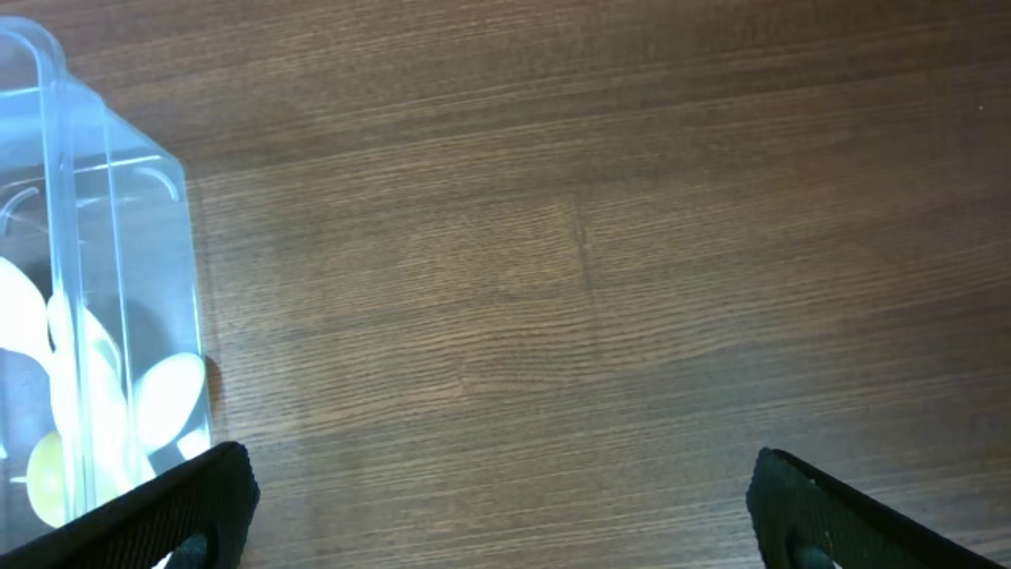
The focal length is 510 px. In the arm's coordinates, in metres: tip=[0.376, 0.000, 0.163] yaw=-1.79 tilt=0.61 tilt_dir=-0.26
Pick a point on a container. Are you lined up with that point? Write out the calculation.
Container: pixel (97, 239)
Spot straight below the gripper: (492, 411)
Error right in the picture ≈ -0.218 m
Error up in the picture ≈ 0.088 m
Picture right, in the arm's axes = (cos(yaw), sin(yaw)) = (cos(-1.79), sin(-1.79)) = (-0.217, -0.976)
Picture up, in the arm's axes = (-sin(yaw), cos(yaw)) = (0.976, -0.217)
Move = error right × picture right + error up × picture up = -0.218 × (-0.217, -0.976) + 0.088 × (0.976, -0.217) = (0.133, 0.194) m
Goal = tip + move = (0.376, 0.000) + (0.133, 0.194) = (0.509, 0.194) m
Distance to move = √(0.133² + 0.194²) = 0.235 m
Lined up (within 0.02 m)? 0.235 ≥ 0.02, so no
